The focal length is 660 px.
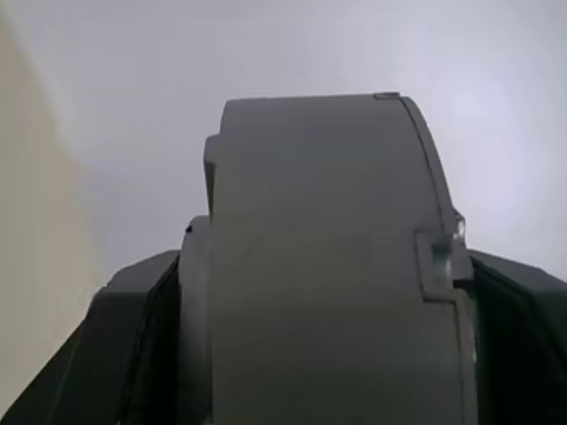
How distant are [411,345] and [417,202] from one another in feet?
0.066

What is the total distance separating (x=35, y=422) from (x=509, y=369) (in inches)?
2.06

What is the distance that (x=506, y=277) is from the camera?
79 mm

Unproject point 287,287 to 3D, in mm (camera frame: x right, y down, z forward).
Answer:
(0, 8, 74)

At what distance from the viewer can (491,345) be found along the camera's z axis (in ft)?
0.264

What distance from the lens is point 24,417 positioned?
6.5 cm

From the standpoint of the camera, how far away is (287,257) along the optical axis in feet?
0.251

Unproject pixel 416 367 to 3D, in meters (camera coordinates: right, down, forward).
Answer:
(0.014, 0.016, 0.070)

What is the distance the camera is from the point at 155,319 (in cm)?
7.8

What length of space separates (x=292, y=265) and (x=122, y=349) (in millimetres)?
21

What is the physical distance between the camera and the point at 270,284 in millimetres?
75

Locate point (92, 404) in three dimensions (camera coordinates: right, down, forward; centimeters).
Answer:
(-1.9, 1.9, 6.4)

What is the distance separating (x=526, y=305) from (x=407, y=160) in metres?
0.025

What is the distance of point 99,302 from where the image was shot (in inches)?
3.04

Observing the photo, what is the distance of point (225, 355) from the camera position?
71 mm

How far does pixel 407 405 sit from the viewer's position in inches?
2.72

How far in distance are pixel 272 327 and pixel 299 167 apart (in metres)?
0.024

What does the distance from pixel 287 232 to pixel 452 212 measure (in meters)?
0.021
